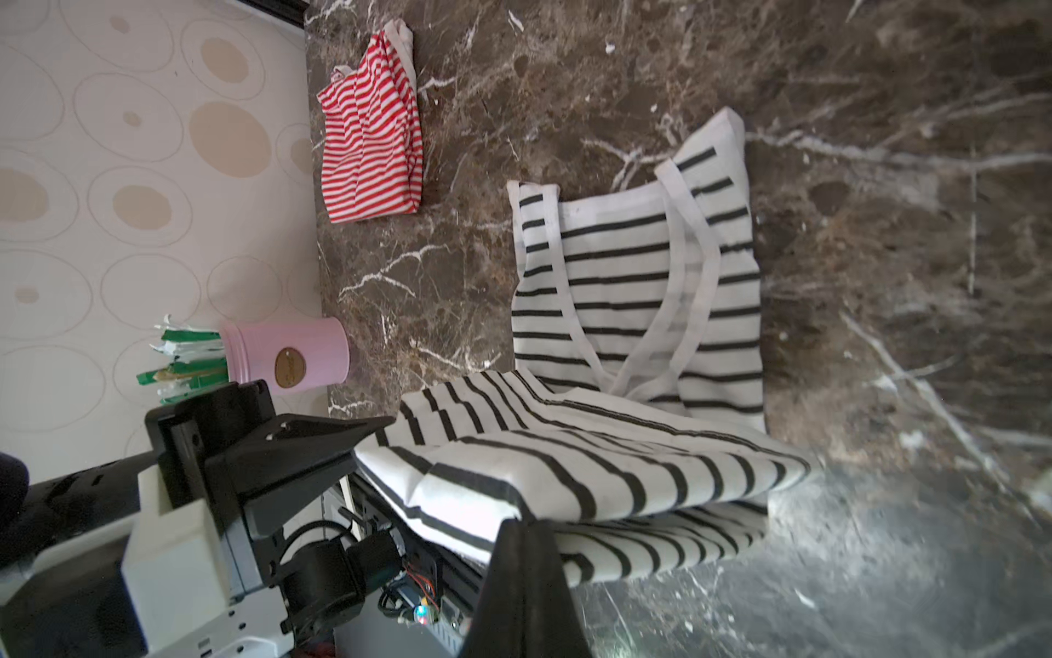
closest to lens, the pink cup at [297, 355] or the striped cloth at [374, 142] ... the striped cloth
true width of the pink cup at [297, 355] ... 3.9 inches
